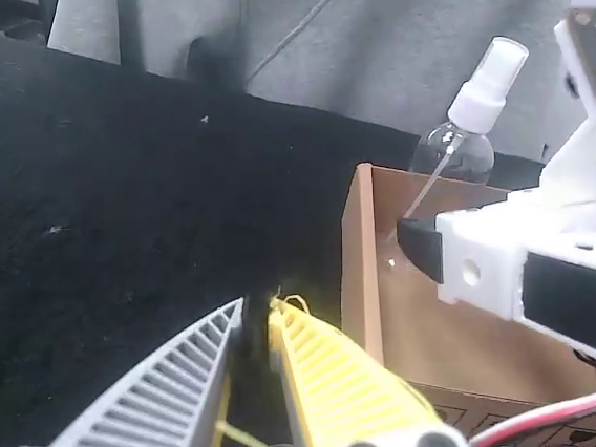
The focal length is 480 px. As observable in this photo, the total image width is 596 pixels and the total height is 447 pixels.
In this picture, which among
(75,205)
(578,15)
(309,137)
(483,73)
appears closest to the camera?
(578,15)

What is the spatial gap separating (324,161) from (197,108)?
0.427 ft

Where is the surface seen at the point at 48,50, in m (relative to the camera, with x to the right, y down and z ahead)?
(-0.244, -0.169, 0.467)

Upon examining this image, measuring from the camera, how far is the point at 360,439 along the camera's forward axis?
0.256 ft

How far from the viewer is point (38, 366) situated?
229 mm

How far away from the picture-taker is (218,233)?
1.049ft

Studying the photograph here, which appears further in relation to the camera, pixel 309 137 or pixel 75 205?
pixel 309 137

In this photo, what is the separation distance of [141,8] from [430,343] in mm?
441

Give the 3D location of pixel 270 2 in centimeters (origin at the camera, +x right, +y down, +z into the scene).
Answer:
(-2.8, -22.4, 48.3)

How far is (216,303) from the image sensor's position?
274 millimetres

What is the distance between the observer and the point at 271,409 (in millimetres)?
229

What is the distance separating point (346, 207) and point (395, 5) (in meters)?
0.26

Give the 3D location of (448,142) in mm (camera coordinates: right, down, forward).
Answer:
(81, -44, 257)

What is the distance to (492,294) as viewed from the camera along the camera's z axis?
17.5cm

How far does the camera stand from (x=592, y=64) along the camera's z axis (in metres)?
0.16

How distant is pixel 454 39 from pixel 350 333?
1.229 feet

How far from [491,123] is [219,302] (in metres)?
0.18

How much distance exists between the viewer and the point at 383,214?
0.33 m

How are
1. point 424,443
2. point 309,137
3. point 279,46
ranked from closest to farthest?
1. point 424,443
2. point 309,137
3. point 279,46

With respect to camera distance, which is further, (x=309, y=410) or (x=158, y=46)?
(x=158, y=46)

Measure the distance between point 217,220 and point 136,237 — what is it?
55 mm

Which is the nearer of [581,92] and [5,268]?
[581,92]

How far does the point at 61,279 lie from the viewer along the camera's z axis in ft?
0.89
